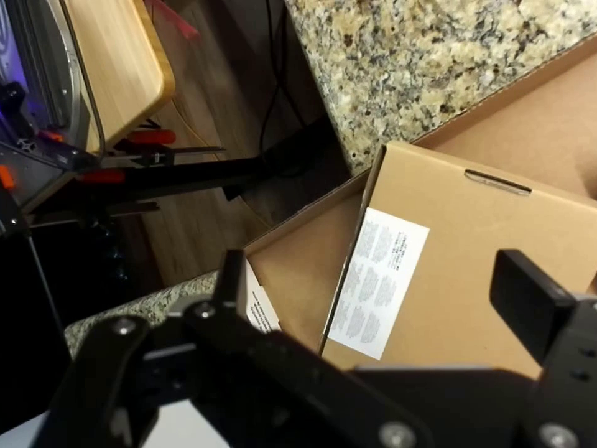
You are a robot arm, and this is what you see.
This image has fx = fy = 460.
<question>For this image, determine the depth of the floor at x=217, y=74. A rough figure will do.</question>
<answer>around 62 in</answer>
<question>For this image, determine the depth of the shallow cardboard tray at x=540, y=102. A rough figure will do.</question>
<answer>around 14 in</answer>
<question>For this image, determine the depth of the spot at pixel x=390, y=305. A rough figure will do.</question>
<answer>around 15 in</answer>
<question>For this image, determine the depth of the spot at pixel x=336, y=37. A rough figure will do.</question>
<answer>around 17 in</answer>
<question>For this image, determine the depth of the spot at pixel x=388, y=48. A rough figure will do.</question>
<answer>around 16 in</answer>
